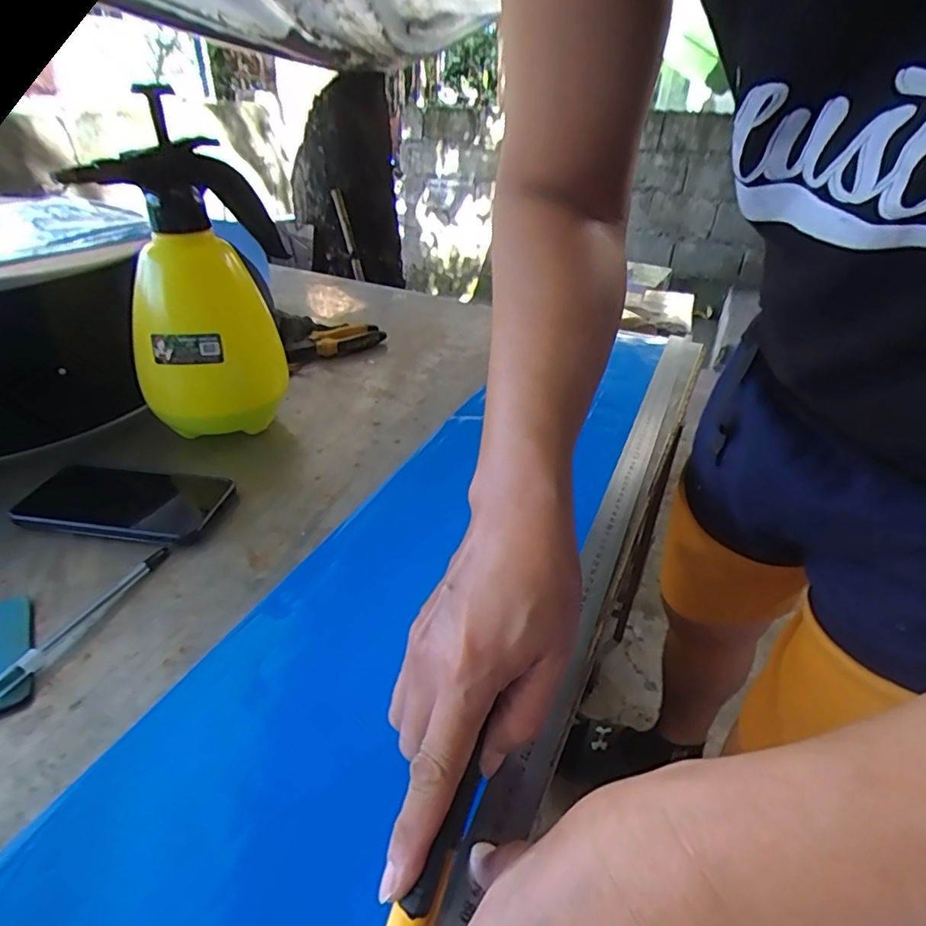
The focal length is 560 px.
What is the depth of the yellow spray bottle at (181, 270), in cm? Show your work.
Edges: (132, 87), (267, 427)
True span ≈ 36.1 cm
Span in the image = √((267 − 132)² + (427 − 87)²) = 366 px
Depth = focal length × true span ÷ span in the image = 560 × 36.1 ÷ 366 = 55.2 cm
